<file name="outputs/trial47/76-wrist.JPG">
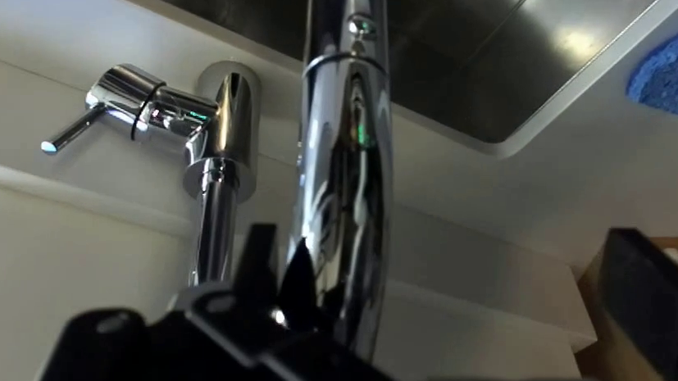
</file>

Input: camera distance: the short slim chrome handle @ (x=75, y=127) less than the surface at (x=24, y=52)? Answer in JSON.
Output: {"result": true}
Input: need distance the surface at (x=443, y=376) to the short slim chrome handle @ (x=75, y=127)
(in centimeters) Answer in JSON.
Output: {"result_cm": 38.4}
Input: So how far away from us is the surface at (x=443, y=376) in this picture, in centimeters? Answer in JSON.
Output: {"result_cm": 56.0}
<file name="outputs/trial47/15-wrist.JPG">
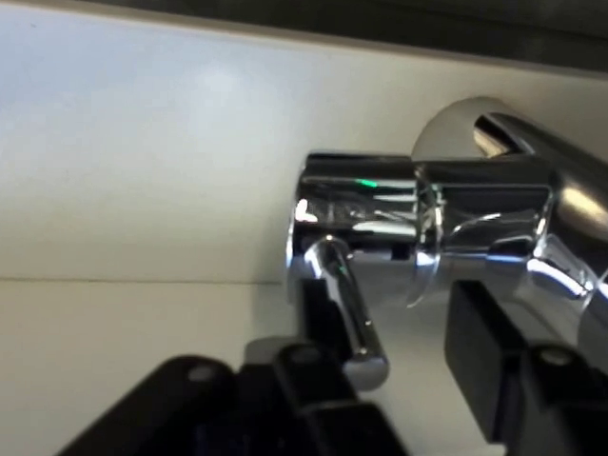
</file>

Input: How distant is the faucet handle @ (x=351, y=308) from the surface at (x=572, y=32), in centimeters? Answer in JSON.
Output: {"result_cm": 37.6}
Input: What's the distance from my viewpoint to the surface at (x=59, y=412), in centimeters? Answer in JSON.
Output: {"result_cm": 19.8}
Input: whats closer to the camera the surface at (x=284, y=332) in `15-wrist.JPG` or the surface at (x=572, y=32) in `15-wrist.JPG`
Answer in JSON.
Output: {"result": "surface at (x=284, y=332) in `15-wrist.JPG`"}
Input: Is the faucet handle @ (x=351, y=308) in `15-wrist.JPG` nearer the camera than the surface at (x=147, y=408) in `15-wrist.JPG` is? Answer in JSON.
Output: {"result": false}
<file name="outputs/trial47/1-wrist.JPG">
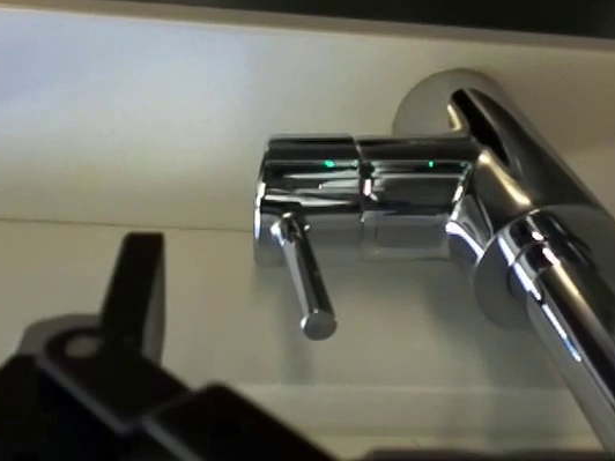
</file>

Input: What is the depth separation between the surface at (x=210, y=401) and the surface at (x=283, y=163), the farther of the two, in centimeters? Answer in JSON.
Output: {"result_cm": 20.5}
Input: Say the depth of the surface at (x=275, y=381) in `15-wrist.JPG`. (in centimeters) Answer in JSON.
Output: {"result_cm": 12.3}
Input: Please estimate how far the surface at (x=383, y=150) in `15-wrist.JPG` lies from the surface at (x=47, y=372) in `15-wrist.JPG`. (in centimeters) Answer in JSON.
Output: {"result_cm": 14.9}
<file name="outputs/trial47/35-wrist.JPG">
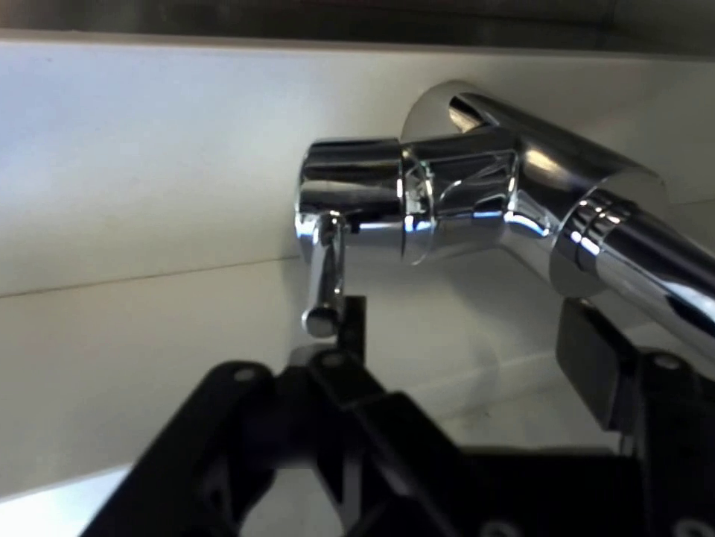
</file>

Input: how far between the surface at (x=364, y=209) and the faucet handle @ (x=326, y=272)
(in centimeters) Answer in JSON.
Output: {"result_cm": 3.9}
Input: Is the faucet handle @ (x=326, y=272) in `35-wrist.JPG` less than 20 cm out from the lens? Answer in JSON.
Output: {"result": true}
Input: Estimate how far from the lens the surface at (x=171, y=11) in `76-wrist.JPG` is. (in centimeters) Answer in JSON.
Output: {"result_cm": 45.2}
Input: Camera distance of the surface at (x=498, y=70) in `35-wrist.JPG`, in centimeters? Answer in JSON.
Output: {"result_cm": 26.7}
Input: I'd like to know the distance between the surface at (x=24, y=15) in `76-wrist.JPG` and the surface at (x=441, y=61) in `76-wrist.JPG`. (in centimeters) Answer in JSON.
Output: {"result_cm": 42.5}
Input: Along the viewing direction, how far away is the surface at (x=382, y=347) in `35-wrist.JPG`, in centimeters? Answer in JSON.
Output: {"result_cm": 22.5}
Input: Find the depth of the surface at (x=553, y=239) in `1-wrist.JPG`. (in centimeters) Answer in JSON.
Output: {"result_cm": 28.1}
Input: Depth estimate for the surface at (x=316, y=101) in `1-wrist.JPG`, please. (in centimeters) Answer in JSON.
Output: {"result_cm": 36.0}
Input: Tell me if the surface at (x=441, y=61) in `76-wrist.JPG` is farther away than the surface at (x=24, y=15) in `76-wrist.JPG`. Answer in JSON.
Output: {"result": true}
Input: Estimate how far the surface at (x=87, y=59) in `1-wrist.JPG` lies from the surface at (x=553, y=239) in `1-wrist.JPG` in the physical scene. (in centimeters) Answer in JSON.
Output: {"result_cm": 18.8}
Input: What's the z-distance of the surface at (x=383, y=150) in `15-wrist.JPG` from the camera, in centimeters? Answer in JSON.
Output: {"result_cm": 27.7}
